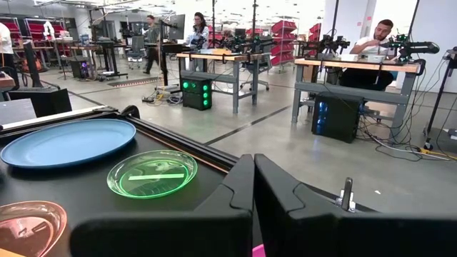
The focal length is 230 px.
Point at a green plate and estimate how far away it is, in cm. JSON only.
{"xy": [156, 172], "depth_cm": 43.4}
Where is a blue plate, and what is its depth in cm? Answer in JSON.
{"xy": [72, 143], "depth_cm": 54.0}
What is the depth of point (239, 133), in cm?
280.9
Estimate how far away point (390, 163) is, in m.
2.237
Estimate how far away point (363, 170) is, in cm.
208.4
